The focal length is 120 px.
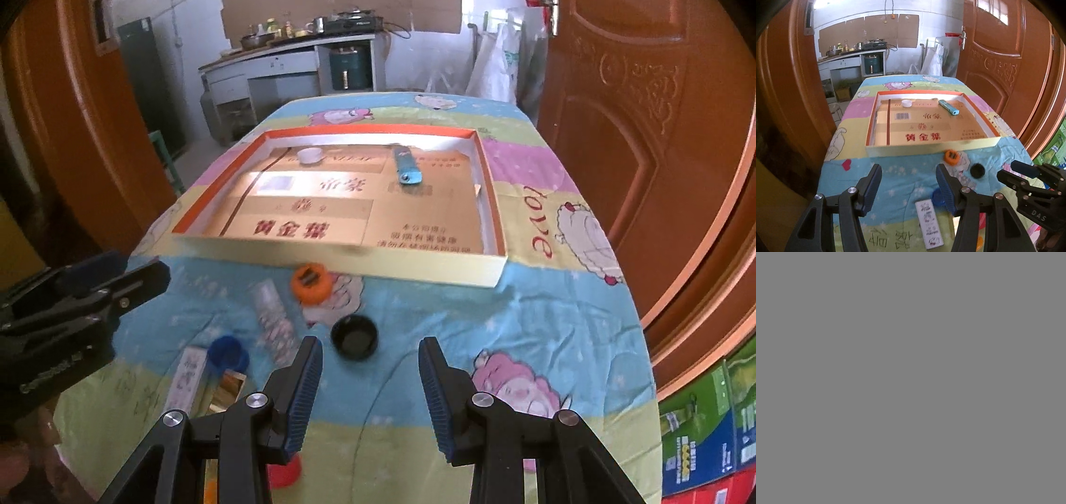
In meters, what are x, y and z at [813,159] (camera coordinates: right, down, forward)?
(-0.192, 0.061, 0.173)

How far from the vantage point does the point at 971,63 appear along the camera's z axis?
80.0 cm

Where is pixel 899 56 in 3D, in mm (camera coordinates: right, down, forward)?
(-191, -1194, 1810)

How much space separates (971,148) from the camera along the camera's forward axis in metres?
0.236

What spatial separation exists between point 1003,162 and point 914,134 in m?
0.227

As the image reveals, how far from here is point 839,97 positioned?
5.398 ft

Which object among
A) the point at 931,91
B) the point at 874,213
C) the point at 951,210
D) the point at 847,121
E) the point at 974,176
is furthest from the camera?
the point at 931,91

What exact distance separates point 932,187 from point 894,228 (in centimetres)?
9.1

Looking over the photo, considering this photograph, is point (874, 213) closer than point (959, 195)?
No

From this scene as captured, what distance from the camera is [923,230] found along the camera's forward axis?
114mm

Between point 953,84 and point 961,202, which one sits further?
point 953,84

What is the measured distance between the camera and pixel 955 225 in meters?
0.122

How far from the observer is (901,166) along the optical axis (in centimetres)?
20.3

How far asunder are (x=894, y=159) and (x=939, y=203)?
0.364 ft

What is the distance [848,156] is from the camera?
0.683 ft

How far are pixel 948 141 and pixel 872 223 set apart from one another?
0.613 feet

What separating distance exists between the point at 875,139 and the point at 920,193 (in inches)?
5.67

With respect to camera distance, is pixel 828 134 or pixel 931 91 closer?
pixel 828 134

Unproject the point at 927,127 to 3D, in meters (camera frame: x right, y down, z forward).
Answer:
(0.038, 0.003, 0.281)

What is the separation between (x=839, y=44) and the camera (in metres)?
1.445

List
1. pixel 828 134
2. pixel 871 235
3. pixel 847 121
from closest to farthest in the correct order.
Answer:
pixel 871 235 < pixel 828 134 < pixel 847 121

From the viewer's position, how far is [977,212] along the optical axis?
0.048m

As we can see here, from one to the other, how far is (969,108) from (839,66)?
67.82 inches
